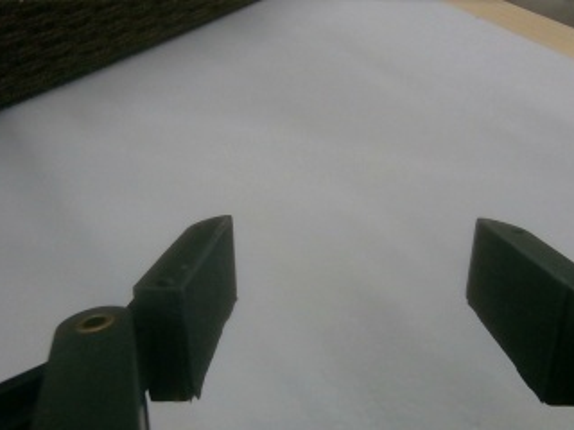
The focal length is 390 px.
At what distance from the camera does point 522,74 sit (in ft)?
1.105

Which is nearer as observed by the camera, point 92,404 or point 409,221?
point 92,404

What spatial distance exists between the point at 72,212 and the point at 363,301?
20.5 cm

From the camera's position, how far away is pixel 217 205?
0.273 m

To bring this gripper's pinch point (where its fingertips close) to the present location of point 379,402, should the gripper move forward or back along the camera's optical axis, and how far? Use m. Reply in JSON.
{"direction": "forward", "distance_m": 0.082}

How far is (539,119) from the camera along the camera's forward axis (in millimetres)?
302

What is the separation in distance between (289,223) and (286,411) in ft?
0.373

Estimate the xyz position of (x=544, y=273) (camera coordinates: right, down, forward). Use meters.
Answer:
(0.049, 0.011, 0.070)

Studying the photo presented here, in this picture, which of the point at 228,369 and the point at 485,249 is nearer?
the point at 485,249

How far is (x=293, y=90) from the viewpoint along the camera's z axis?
341 millimetres

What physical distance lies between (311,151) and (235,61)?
13.8 cm

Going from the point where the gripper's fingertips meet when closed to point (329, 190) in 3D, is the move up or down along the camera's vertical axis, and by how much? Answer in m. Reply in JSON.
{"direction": "up", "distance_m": 0.024}

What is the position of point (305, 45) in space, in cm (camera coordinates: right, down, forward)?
(1.9, -16.6, 38.0)

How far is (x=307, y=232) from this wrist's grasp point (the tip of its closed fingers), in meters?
0.144

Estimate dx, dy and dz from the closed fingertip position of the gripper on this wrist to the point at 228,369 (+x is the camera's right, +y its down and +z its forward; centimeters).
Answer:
(-4.8, 7.6, 9.8)

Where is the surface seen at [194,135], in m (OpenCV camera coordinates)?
(-0.072, -0.063, 0.316)

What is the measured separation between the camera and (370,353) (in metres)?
0.207

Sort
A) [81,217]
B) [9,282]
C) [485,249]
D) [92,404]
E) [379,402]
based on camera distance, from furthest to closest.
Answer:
[81,217], [9,282], [379,402], [485,249], [92,404]

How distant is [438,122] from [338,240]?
0.460ft

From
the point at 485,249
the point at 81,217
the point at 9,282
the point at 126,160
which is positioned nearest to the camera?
the point at 485,249

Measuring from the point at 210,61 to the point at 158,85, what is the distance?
0.176ft

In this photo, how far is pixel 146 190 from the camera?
0.285m

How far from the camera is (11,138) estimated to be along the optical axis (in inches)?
12.87

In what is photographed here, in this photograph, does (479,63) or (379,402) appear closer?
(379,402)

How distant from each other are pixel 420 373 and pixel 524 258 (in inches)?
5.77

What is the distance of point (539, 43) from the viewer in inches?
15.57

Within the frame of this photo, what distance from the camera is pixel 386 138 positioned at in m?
0.300
